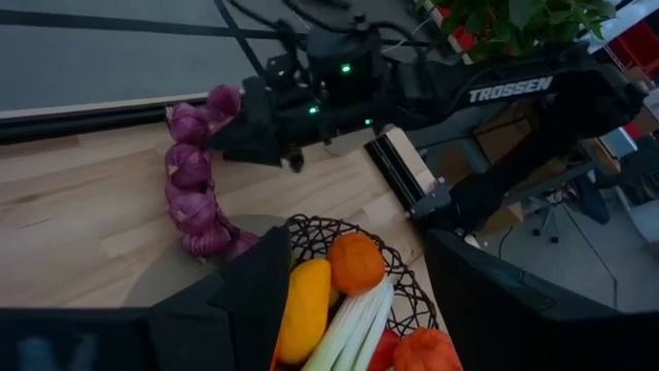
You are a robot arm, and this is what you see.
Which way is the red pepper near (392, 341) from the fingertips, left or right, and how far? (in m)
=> 0.066 metres to the right
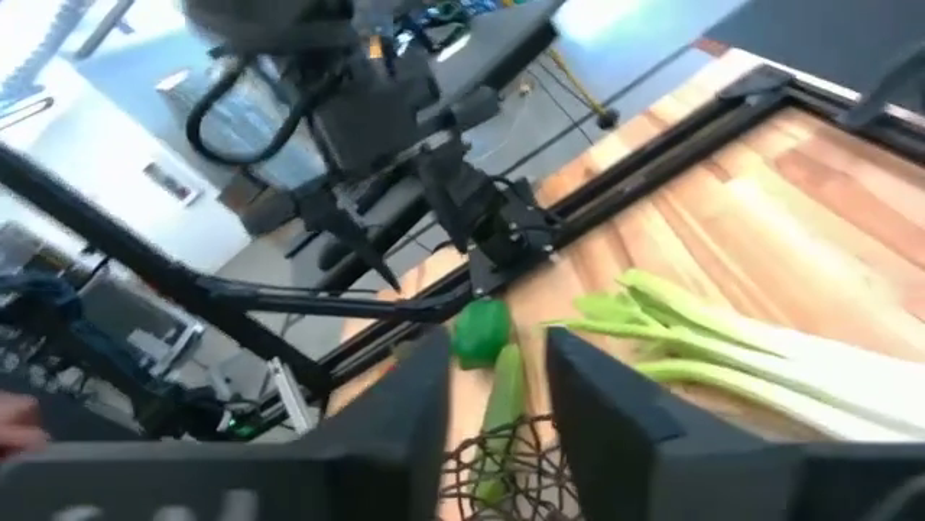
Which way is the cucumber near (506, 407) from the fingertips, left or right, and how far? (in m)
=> 0.035 metres to the right
